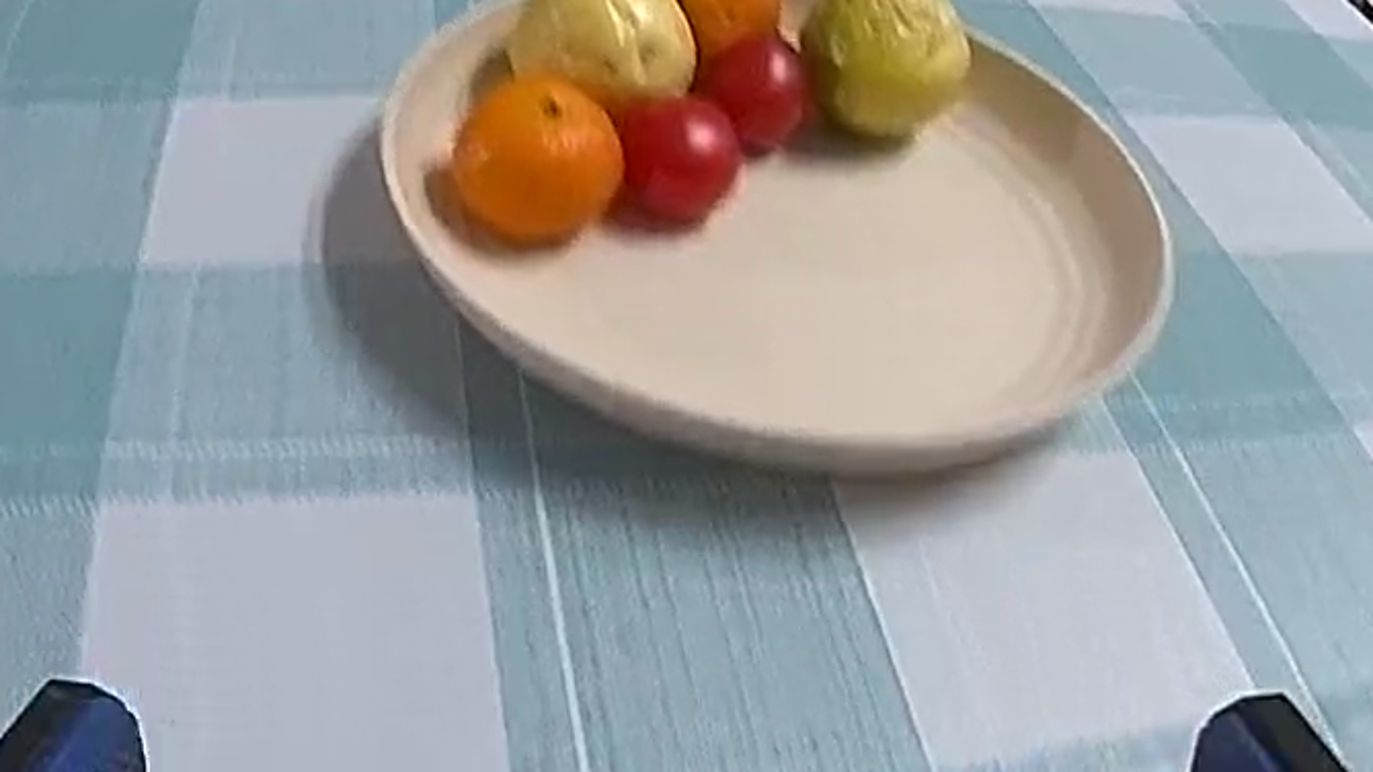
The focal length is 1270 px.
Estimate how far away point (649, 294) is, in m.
0.338
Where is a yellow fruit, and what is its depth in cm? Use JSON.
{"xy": [602, 29], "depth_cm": 35.2}
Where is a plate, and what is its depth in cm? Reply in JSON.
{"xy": [932, 298], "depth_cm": 35.4}
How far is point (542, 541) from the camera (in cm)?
27.8
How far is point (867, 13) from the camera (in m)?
0.378
